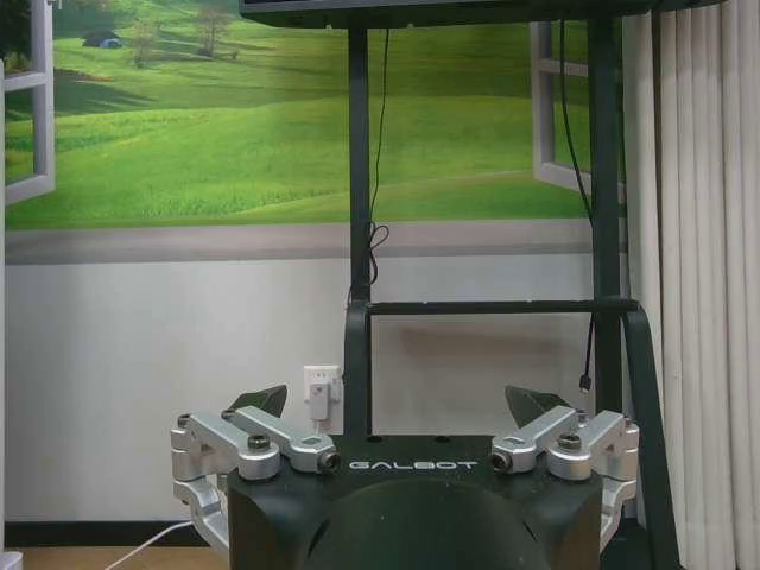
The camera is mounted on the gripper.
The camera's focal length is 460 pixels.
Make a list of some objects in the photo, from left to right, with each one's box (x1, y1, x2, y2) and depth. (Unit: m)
black metal TV stand: [241, 0, 715, 570], 0.738 m
white wall socket: [303, 365, 343, 403], 1.090 m
white power adapter: [304, 365, 342, 422], 1.081 m
black power cable: [368, 28, 390, 285], 1.094 m
black power cable: [559, 19, 595, 392], 0.921 m
beige curtain: [623, 0, 760, 570], 0.945 m

